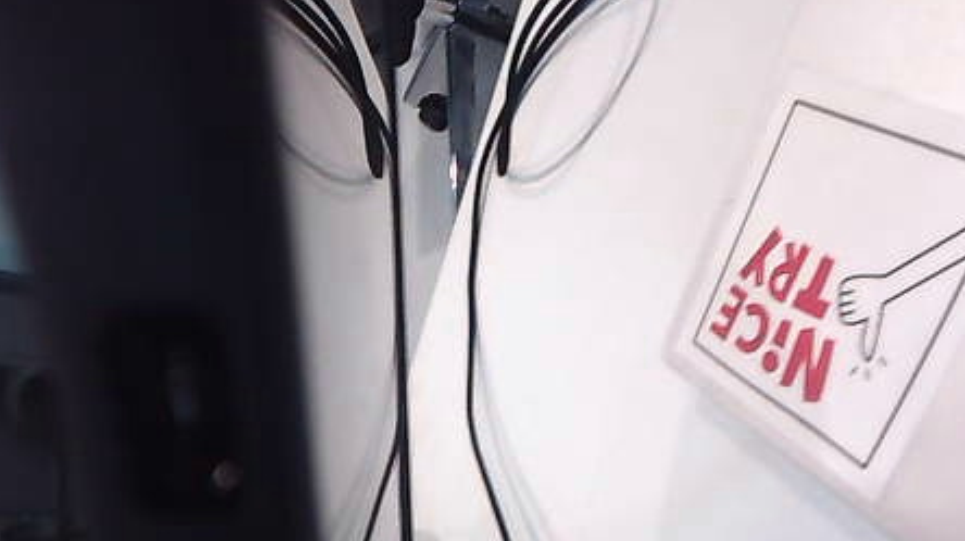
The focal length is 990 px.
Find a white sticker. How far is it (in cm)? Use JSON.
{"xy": [881, 209], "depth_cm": 25.3}
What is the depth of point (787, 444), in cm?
27.6
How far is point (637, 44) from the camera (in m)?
0.384
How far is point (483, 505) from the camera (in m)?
0.455
